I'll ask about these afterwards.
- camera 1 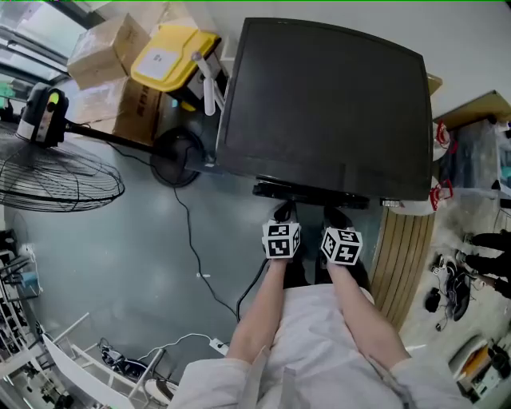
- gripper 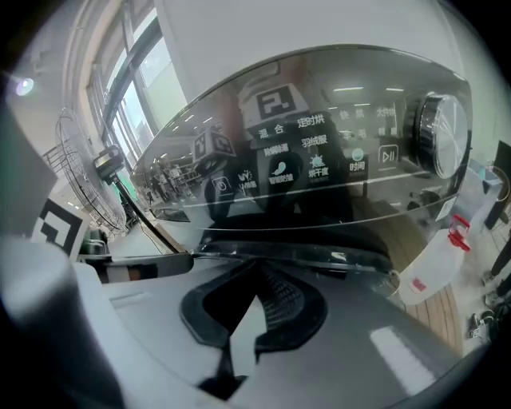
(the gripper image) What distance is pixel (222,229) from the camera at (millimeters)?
Depth: 156 mm.
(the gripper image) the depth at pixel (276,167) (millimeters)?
Estimated at 100 mm.
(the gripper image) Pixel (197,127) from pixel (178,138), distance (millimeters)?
It comes to 24 mm.
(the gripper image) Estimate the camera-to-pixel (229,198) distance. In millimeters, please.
Close to 126 mm.
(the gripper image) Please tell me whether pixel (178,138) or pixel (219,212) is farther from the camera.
Farther: pixel (219,212)
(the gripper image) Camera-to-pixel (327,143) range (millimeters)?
Looks like 66 mm.
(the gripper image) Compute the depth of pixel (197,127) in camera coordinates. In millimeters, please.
I'd estimate 100 mm.
